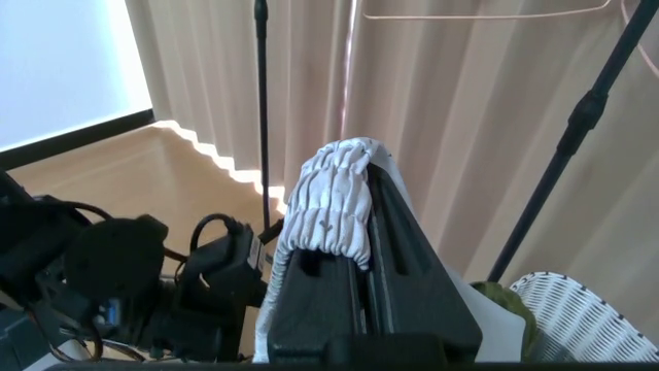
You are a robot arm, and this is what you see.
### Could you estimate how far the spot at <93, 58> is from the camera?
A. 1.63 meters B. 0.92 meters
A

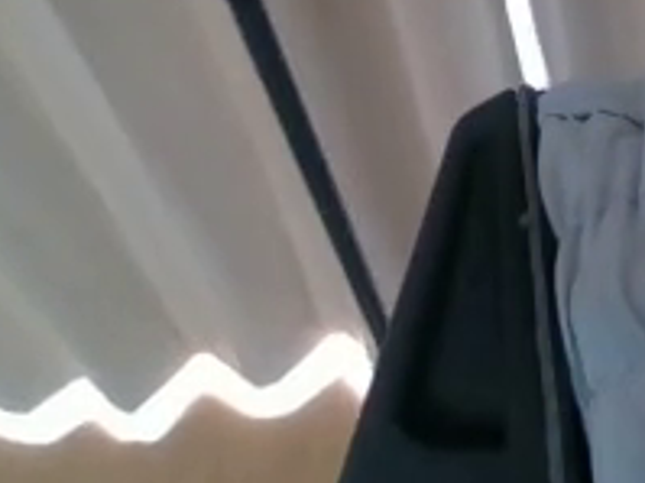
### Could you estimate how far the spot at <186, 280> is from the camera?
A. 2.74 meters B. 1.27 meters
B

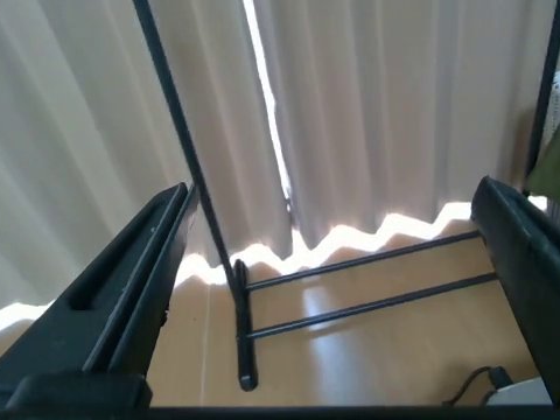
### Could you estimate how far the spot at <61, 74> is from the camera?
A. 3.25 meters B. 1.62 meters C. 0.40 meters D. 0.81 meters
D

